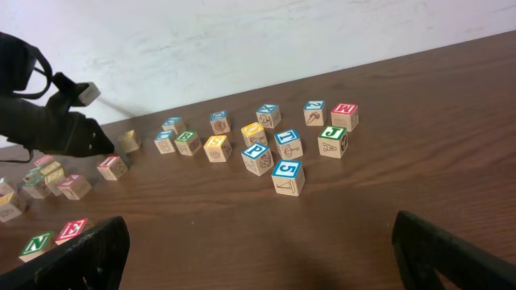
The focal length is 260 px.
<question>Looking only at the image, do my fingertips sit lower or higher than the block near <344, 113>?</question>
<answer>lower</answer>
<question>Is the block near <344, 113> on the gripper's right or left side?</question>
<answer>right</answer>
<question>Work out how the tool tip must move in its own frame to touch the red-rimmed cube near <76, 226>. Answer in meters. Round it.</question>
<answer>0.22 meters left / 0.16 meters down / 0.18 meters forward</answer>
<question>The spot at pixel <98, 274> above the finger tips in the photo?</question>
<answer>nope</answer>
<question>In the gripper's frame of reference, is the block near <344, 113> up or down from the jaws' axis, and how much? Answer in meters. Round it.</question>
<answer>0.05 meters down</answer>
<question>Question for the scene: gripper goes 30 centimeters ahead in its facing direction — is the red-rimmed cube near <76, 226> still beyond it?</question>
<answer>nope</answer>
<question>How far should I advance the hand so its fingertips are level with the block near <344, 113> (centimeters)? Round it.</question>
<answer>29 centimeters</answer>
